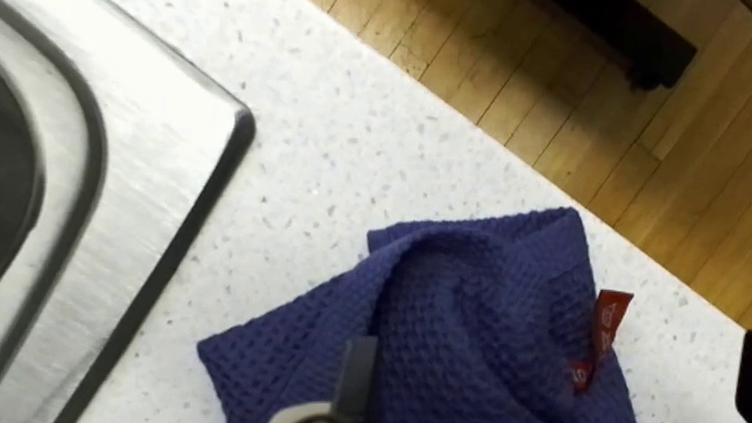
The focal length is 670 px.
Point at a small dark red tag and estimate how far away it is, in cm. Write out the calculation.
Location: (613, 300)
Endpoints: (575, 389), (617, 292)
Size in the image = √((617 − 575)² + (389 − 292)²) = 106 px
Physical size ≈ 3.6 cm
Depth = focal length × physical size / size in the image = 670 × 3.6 / 106 = 22.8 cm
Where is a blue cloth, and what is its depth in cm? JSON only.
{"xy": [468, 294], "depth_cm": 21.4}
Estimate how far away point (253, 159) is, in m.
0.237
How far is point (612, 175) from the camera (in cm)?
113.0
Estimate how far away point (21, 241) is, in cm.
23.8
